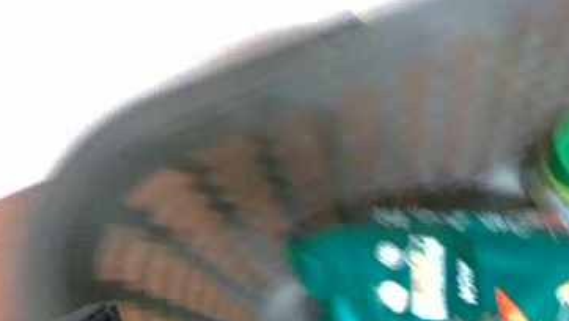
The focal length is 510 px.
Query: I want to know how far the spot at 80,40 is from the camera.
Result: 45.8 centimetres
Query: Between the spot at 181,255 and the spot at 29,126, which is at greater depth?
Result: the spot at 29,126
Query: How far away from the viewer does the spot at 110,317 sit?
Result: 9.8 centimetres
